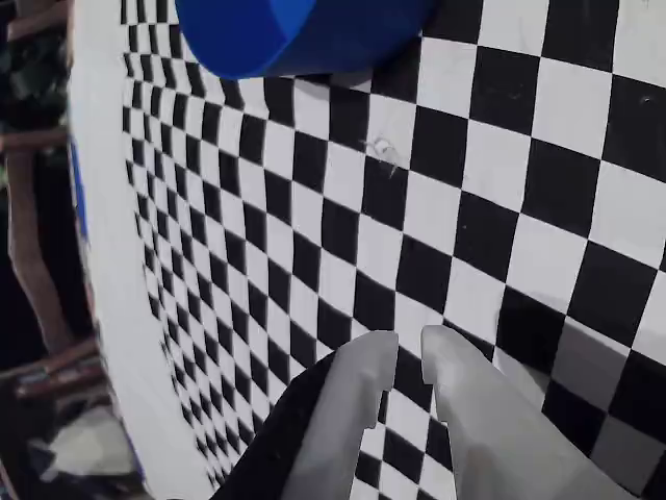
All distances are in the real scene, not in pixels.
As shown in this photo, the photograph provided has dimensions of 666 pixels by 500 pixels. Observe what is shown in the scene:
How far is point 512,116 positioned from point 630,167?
0.112ft

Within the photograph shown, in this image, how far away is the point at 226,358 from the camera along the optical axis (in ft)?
1.03

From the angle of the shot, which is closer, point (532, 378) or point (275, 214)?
point (532, 378)

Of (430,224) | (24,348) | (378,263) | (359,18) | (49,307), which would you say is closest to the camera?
(359,18)

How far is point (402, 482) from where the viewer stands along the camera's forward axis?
211 mm

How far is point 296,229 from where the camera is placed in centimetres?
22.1

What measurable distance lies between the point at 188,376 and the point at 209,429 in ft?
0.14

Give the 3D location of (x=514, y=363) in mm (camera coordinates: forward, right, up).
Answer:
(152, 39, -33)

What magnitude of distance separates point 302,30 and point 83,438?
133.8 centimetres

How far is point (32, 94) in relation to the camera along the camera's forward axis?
806mm

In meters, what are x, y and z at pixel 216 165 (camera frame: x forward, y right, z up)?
(0.259, -0.074, 0.038)

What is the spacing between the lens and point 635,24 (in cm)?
10.3

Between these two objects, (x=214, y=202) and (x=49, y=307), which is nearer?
(x=214, y=202)

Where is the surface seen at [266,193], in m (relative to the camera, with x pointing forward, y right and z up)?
(0.232, -0.044, 0.022)

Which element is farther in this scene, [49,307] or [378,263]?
[49,307]

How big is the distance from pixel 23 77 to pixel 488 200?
94.7 cm

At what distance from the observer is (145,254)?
0.39m

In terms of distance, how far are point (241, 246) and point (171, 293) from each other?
12.8cm

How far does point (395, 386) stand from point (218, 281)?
0.14 meters

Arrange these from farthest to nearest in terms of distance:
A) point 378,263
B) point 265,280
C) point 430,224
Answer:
1. point 265,280
2. point 378,263
3. point 430,224

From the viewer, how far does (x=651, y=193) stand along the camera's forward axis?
0.11 metres

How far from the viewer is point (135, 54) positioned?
1.062ft

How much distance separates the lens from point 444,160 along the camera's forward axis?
0.16 metres
